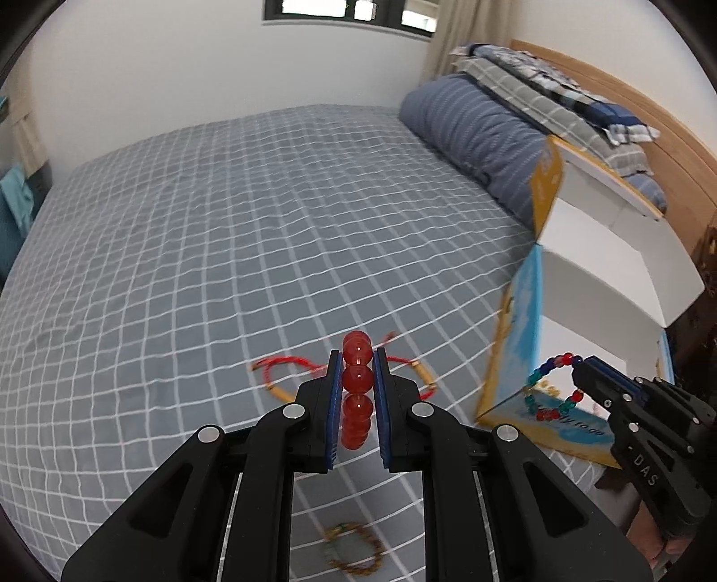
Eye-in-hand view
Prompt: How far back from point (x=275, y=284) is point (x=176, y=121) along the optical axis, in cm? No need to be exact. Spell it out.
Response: thirty centimetres

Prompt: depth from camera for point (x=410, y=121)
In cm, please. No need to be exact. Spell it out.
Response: eighty-five centimetres

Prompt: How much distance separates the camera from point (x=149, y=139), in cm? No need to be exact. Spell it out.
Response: sixty-five centimetres

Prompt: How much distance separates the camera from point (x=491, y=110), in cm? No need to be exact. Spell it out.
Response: fifty-nine centimetres

